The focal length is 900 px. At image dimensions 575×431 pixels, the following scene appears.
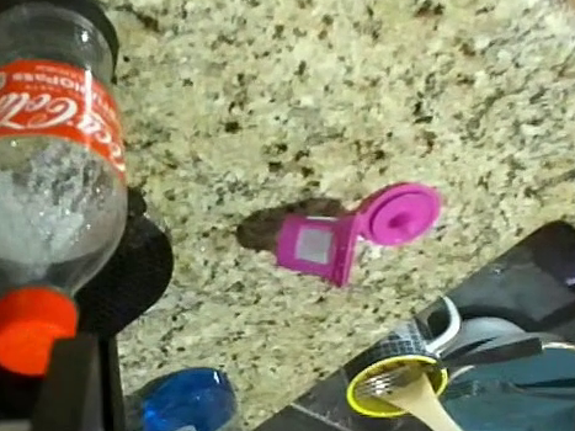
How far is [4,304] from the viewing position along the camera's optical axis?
31.0cm

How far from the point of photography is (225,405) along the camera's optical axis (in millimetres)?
699

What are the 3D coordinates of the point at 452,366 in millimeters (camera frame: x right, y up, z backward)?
(162, -151, -915)

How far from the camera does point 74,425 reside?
0.122 meters

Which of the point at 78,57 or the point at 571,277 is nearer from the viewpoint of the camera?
the point at 78,57

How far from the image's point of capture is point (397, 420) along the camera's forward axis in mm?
1093

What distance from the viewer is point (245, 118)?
541 mm

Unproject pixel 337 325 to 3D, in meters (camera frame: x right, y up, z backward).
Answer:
(0.037, -0.084, -0.686)

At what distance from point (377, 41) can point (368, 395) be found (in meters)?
0.467

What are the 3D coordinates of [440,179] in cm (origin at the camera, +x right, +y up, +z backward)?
(9.6, 2.2, -60.0)

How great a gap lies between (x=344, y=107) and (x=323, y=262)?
0.096 m

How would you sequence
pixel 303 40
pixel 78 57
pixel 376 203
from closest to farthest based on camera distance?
pixel 78 57 < pixel 303 40 < pixel 376 203

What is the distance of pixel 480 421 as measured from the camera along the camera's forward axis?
95.5cm

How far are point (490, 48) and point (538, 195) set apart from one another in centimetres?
13.0

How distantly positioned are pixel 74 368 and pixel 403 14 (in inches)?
16.12

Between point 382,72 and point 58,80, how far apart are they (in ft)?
0.721

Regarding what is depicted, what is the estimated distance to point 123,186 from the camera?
36.6 centimetres

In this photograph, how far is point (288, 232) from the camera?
574mm

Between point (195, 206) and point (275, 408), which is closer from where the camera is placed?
point (195, 206)

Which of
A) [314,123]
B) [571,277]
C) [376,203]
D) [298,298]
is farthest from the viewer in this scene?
[571,277]

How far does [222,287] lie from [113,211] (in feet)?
0.947

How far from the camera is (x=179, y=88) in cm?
51.7

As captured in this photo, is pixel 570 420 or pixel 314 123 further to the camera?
pixel 570 420
